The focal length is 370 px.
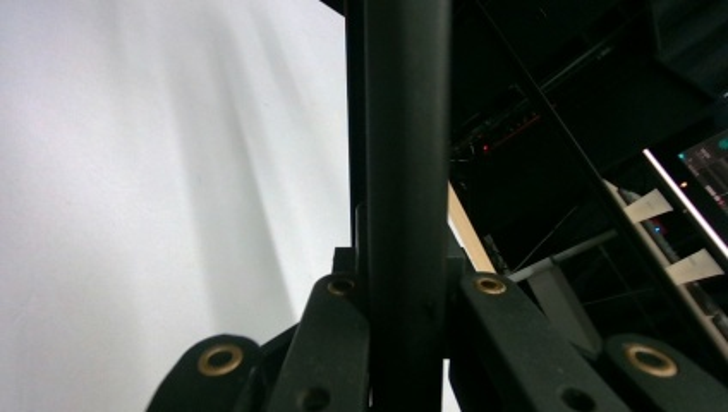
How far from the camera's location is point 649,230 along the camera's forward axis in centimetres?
119.7

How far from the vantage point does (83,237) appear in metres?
0.16

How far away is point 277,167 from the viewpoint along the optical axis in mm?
275

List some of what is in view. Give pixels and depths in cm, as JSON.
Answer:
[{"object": "bar", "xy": [404, 129], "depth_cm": 5.9}]

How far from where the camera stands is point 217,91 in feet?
0.90

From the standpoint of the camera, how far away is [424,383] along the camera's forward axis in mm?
68

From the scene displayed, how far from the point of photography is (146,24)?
258mm

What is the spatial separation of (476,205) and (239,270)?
5.843 feet

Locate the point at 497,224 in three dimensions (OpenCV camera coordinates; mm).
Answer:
(609, 80, 1684)

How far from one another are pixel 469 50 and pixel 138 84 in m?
1.50

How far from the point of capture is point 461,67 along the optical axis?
60.39 inches

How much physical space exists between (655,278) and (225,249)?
1.03m

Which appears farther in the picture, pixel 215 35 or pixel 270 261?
pixel 215 35

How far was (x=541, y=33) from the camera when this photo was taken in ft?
4.46

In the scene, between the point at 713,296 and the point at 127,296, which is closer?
the point at 127,296

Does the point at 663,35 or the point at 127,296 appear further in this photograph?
the point at 663,35

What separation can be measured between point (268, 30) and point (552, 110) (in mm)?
911

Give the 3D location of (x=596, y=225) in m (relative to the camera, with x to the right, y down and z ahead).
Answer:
(0.986, 0.081, 1.559)
